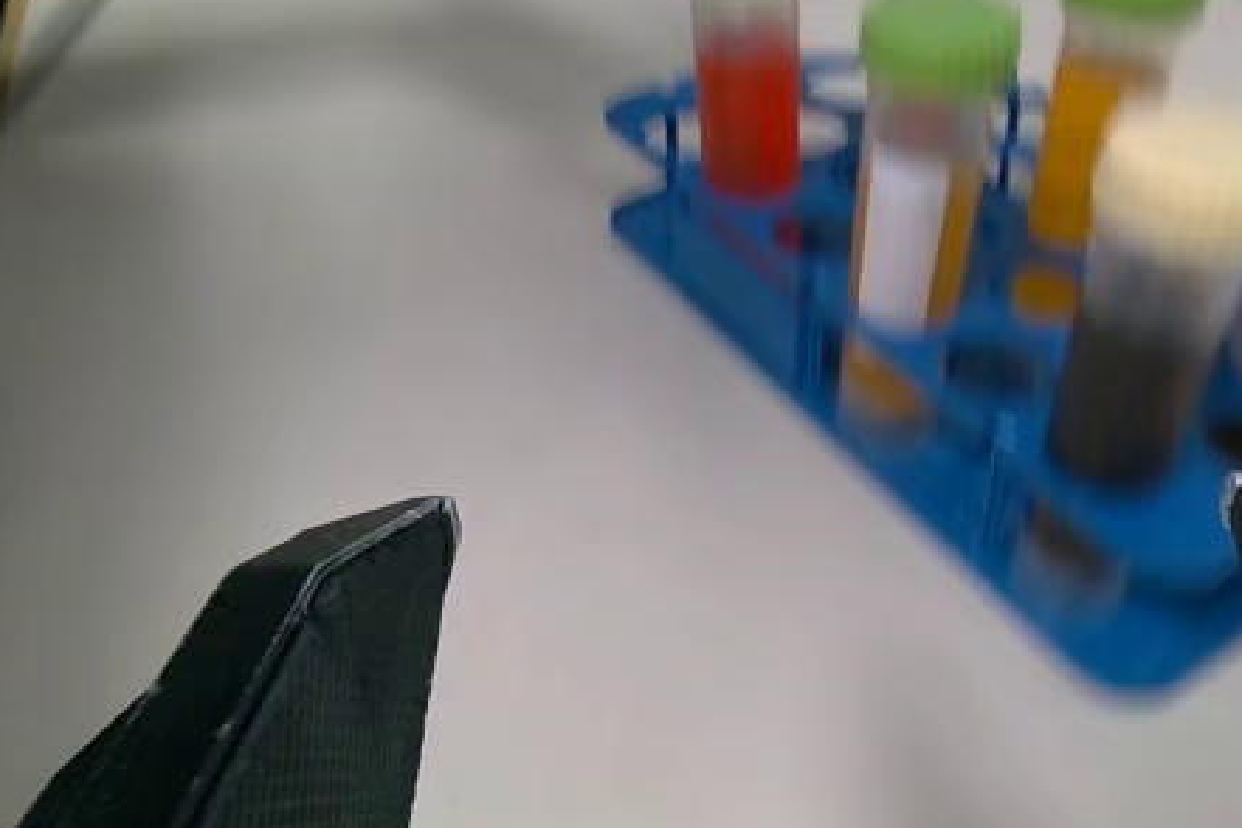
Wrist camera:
Width-wise, the white label at pixel column 911, row 187 comes in at 1.7 cm.
The green cap at pixel column 936, row 38 is at a depth of 23.2 cm.
